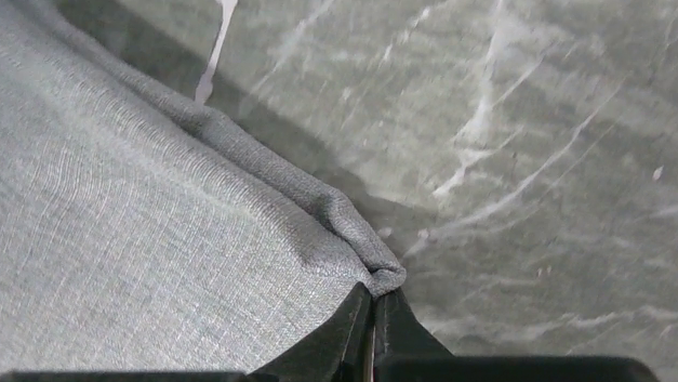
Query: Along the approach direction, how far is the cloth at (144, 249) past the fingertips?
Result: 25 mm
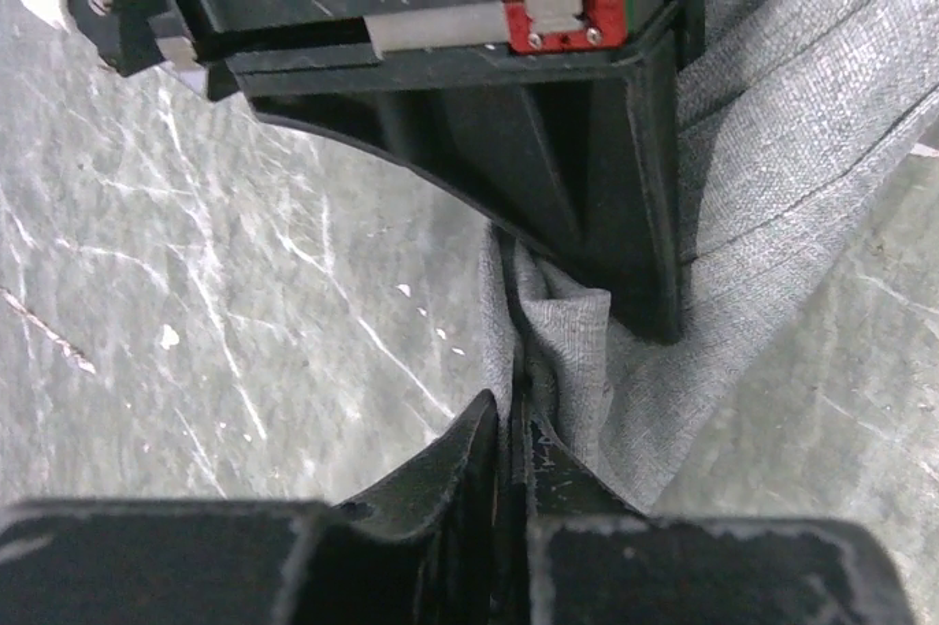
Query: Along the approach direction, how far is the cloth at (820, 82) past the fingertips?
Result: 38 mm
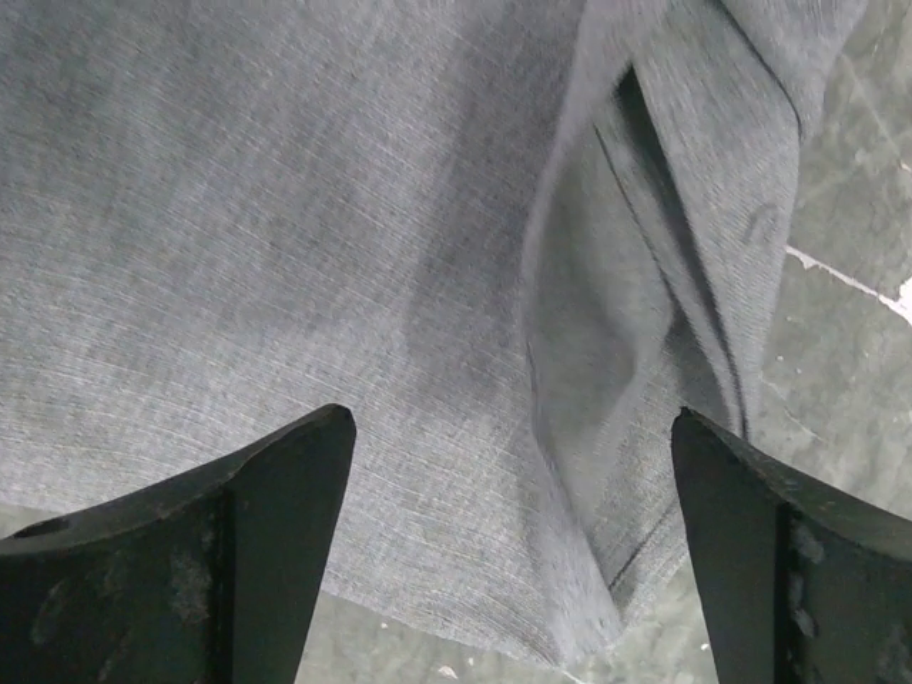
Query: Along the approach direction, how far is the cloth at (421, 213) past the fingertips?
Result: 51 mm
